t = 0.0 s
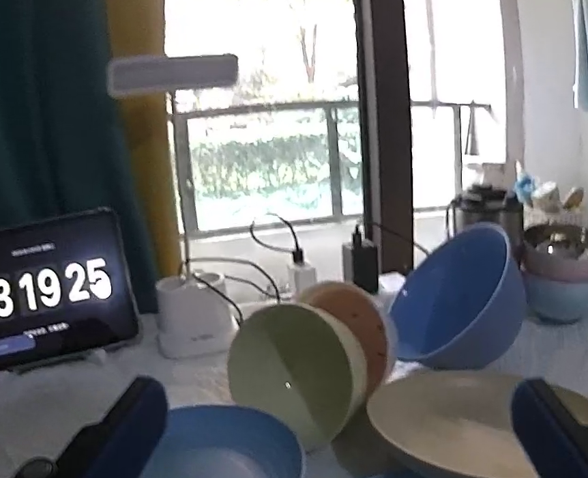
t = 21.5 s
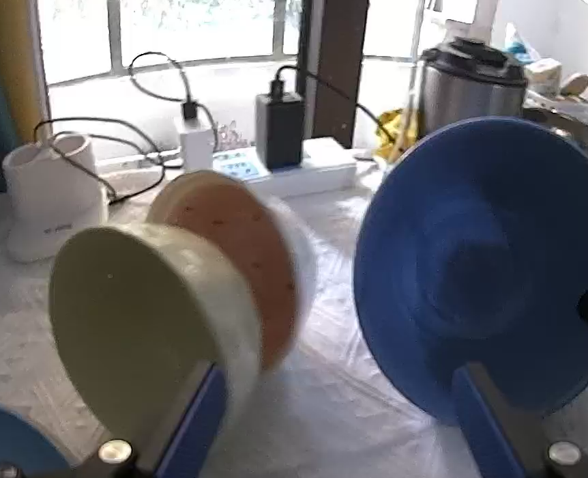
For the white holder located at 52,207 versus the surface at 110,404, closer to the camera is the surface at 110,404.
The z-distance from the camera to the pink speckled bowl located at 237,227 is 8.0 in.
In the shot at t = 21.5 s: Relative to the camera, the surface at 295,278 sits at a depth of 7.4 in.
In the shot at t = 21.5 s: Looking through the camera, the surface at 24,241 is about 12.3 in away.
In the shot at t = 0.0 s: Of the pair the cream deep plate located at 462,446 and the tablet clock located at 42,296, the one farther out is the tablet clock.
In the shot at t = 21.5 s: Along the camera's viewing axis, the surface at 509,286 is 8.7 in out.
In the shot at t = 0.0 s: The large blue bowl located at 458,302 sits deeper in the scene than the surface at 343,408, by 5.5 in.
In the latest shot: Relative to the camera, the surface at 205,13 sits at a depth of 50.7 in.
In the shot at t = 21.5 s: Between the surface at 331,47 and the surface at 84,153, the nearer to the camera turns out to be the surface at 84,153.
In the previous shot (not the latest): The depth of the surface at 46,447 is 11.6 in.
